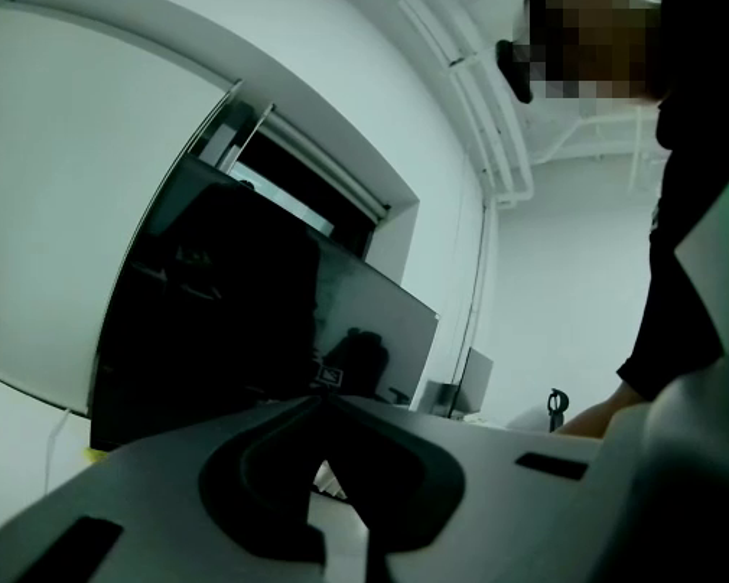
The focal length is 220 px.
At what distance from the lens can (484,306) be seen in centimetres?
171.6

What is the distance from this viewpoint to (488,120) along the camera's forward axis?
4.140 ft

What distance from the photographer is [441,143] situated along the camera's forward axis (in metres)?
1.219

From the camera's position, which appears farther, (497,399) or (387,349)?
(497,399)

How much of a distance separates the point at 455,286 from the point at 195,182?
1.430 meters

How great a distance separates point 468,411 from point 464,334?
635 millimetres

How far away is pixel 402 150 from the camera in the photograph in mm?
877

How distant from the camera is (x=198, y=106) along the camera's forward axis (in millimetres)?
406

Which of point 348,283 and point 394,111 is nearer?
point 348,283

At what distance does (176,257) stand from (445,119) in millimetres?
1848

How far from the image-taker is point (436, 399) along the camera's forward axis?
3.480ft

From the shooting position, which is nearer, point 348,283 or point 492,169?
point 348,283

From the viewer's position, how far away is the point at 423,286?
1038mm

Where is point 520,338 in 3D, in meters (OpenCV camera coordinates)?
(1.310, 0.380, 1.659)

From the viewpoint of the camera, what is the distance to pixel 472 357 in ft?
3.463

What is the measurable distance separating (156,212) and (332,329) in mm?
274

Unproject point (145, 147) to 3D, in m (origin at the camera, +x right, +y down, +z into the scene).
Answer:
(-0.550, -0.389, 0.327)

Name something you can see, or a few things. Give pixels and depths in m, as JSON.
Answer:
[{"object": "monitor", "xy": [212, 322], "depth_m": 0.204}]
